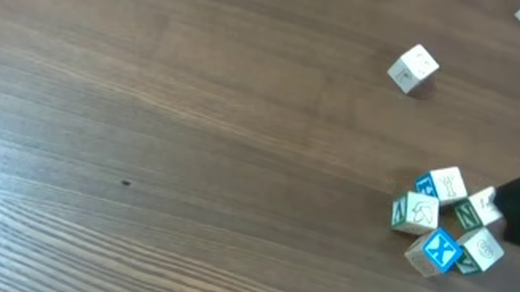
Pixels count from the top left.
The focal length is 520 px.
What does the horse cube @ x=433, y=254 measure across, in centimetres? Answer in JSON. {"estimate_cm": 4.0}
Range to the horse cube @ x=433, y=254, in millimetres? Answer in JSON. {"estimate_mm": 445}
